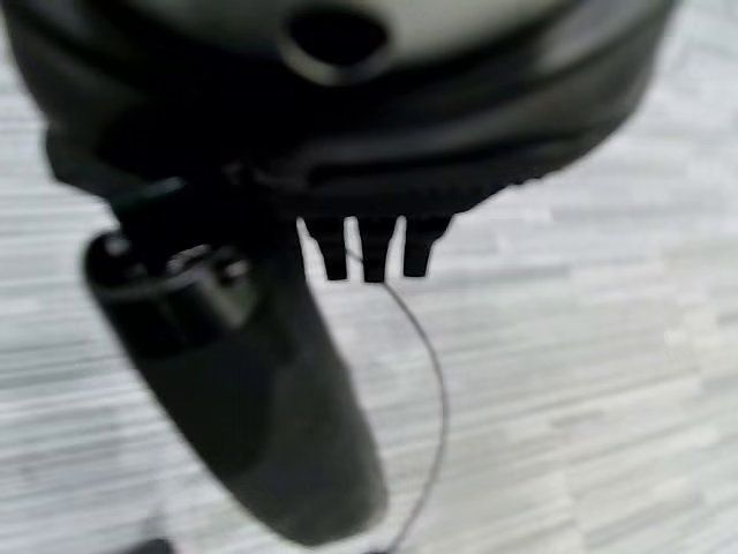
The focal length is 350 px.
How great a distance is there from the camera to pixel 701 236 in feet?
3.029

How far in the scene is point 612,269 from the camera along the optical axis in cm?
83.9

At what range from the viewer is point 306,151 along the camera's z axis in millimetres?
62

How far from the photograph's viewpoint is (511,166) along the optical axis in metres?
0.065

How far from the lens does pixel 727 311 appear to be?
2.907 ft

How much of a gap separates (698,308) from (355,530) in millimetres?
1080

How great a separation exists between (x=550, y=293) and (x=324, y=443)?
2.524ft

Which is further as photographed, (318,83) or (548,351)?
(548,351)

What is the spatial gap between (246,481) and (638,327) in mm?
964

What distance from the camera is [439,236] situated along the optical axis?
137 mm

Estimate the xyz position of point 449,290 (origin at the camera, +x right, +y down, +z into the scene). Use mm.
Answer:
(170, 3, 728)

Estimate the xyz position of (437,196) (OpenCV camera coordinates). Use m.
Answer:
(0.014, -0.019, 0.072)

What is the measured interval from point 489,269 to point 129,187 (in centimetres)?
76.0

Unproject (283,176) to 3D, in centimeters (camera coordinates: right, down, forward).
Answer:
(-1.6, -2.2, 6.7)

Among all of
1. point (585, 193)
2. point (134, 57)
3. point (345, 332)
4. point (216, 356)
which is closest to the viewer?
point (134, 57)

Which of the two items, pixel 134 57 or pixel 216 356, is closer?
pixel 134 57

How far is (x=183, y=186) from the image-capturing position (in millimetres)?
69

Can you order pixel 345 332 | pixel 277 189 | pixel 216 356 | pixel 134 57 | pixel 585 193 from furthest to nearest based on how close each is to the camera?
1. pixel 585 193
2. pixel 345 332
3. pixel 216 356
4. pixel 277 189
5. pixel 134 57

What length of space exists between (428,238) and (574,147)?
0.248 feet

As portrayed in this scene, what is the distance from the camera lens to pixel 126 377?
0.482m

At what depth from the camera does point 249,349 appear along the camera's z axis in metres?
0.101

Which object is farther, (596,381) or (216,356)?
(596,381)

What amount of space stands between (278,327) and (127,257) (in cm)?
3.8
